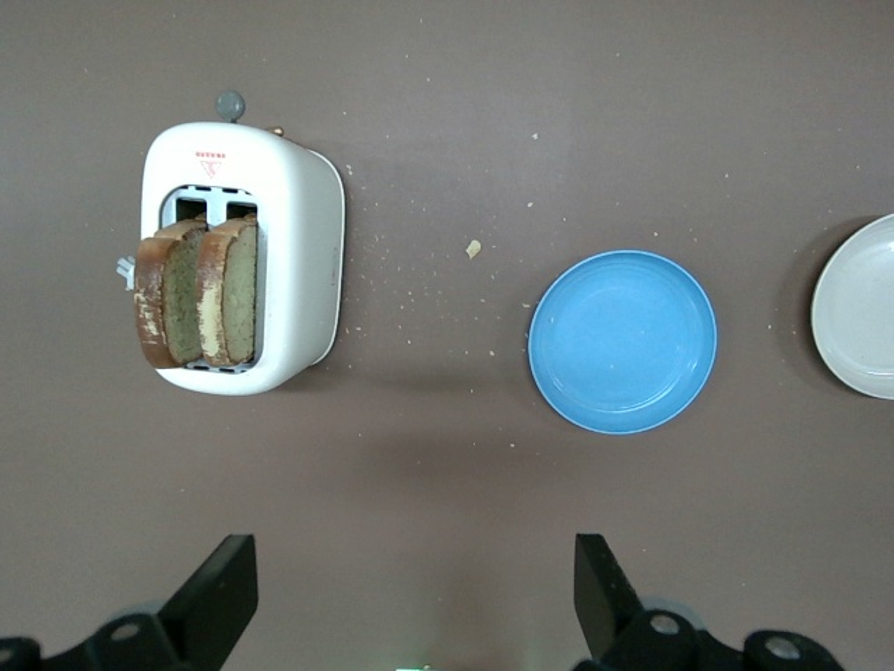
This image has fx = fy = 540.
How wide must the gripper open to fit around the blue plate at pixel x=625, y=340? No need to be exact. Spell it out.
Answer:
eight inches
How far from the camera would you say the blue plate at pixel x=625, y=340 is? No need to be exact. Spell it out.
Answer:
twenty-three inches
Find which of the toaster at pixel x=295, y=252 and the beige plate at pixel x=859, y=309 lies farther from the camera.
Answer:
the beige plate
